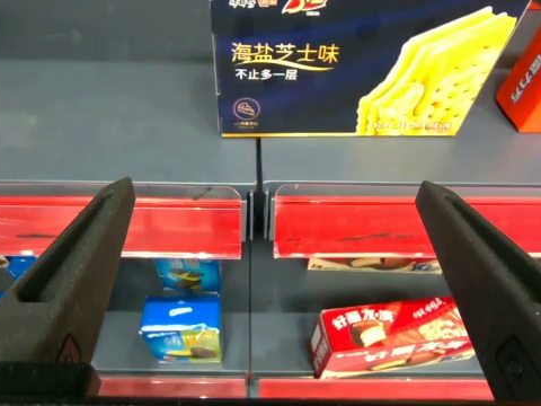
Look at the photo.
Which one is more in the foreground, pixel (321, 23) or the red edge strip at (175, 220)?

pixel (321, 23)

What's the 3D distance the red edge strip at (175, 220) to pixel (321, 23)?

5.4 inches

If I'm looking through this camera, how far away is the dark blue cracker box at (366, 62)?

8.1 inches

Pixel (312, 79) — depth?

8.4 inches

